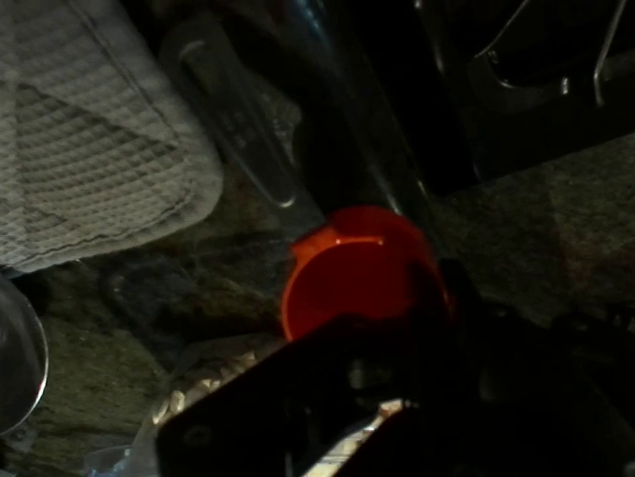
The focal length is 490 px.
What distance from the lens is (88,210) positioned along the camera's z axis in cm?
17.8

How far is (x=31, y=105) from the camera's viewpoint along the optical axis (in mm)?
148

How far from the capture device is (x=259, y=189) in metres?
0.165

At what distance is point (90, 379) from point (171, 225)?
16.3cm

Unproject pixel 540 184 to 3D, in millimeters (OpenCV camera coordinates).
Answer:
(173, -42, 368)

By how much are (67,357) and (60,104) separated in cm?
17.7

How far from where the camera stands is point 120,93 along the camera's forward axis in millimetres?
142

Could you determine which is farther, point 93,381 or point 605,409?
point 93,381

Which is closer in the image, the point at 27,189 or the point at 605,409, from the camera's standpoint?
the point at 605,409

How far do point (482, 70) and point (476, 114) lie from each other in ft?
0.130

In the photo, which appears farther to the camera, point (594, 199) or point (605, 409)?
point (594, 199)

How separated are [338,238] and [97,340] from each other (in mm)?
173

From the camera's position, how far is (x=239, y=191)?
17.9 cm

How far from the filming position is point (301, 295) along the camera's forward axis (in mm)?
158

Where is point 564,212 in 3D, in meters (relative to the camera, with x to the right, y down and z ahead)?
(0.201, -0.021, 0.385)

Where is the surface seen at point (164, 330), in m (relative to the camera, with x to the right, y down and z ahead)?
(-0.077, 0.046, 0.250)

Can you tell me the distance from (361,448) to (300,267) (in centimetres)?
7.7

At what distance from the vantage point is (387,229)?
6.09 inches

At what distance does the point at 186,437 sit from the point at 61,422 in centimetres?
30.7

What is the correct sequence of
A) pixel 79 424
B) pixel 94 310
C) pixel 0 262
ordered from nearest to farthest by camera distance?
1. pixel 0 262
2. pixel 94 310
3. pixel 79 424

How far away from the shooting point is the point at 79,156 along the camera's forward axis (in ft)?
0.524

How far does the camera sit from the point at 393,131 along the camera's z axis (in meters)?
0.176

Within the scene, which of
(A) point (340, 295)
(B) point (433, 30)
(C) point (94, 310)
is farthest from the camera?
(B) point (433, 30)
